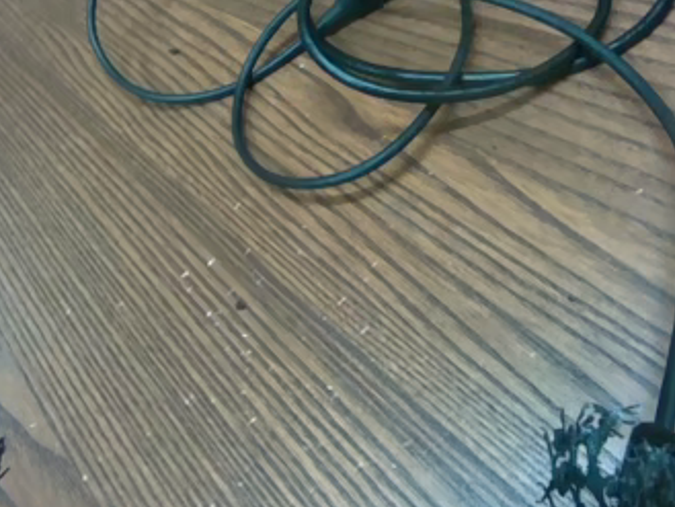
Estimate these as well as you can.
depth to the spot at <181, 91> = 28cm
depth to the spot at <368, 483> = 18cm
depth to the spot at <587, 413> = 17cm
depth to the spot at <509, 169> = 21cm
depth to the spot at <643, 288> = 18cm
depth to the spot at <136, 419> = 22cm
